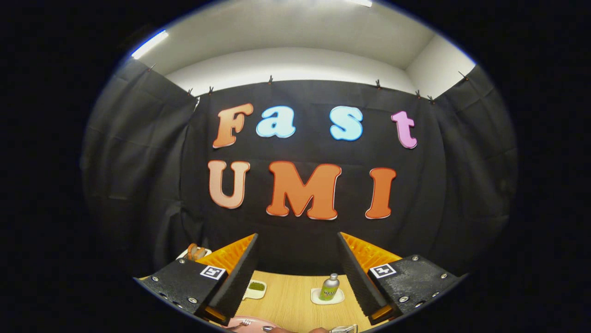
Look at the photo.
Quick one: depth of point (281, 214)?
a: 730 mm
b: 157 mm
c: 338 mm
a
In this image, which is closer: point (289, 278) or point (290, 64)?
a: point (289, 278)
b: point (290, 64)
a
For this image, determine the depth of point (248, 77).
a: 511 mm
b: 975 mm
b
